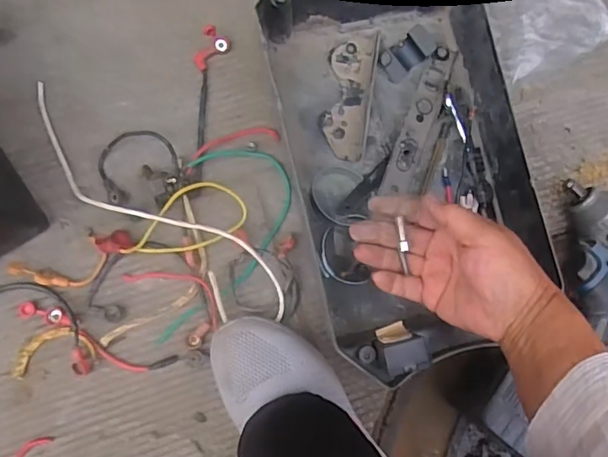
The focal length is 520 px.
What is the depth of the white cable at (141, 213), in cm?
51.8
